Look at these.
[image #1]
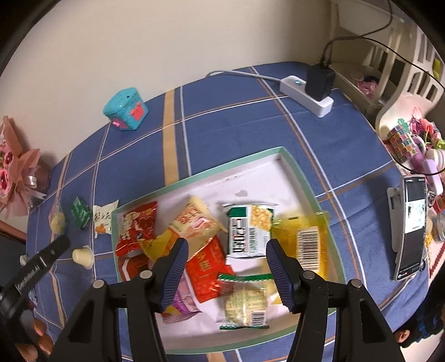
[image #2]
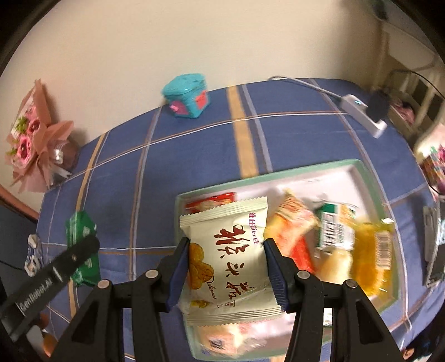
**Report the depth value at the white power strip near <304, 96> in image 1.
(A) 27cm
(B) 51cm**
(A) 27cm

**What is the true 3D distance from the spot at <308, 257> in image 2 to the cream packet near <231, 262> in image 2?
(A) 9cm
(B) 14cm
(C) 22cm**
(B) 14cm

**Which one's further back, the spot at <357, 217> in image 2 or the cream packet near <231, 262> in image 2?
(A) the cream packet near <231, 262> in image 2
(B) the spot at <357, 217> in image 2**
(B) the spot at <357, 217> in image 2

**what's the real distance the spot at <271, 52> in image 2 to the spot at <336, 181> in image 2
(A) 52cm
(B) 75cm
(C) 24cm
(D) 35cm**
(D) 35cm

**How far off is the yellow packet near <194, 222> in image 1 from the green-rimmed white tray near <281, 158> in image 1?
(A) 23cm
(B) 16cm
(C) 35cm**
(B) 16cm

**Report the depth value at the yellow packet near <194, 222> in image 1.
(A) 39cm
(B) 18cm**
(B) 18cm

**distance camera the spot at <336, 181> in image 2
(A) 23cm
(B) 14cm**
(A) 23cm

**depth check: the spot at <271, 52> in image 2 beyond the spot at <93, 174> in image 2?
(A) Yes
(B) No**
(B) No

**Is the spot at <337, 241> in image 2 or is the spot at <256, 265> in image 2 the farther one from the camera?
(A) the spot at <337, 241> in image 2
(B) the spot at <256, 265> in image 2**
(A) the spot at <337, 241> in image 2

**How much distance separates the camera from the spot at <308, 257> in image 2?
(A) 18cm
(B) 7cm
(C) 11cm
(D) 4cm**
(A) 18cm

